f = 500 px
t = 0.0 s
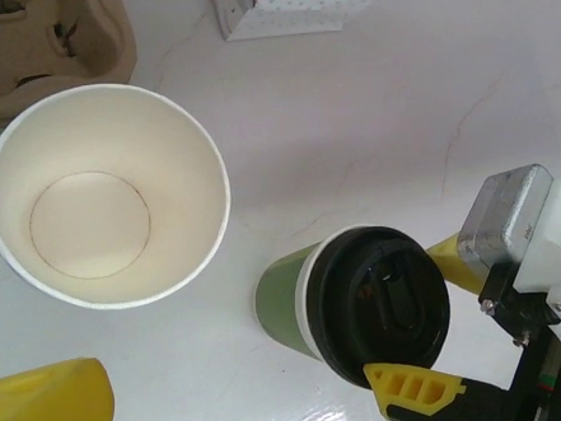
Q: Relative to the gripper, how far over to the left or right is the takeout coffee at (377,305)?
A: right 10 mm
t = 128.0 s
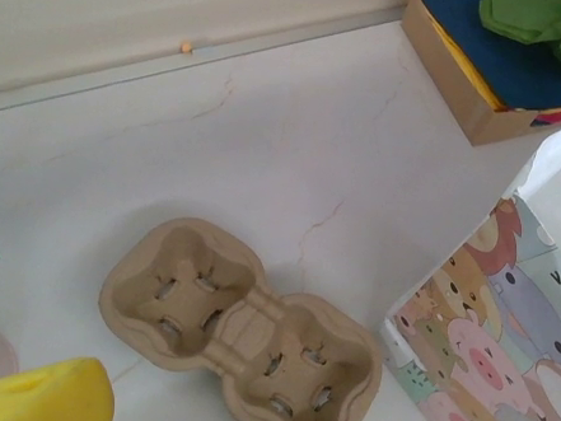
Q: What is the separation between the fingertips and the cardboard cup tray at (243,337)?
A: about 290 mm
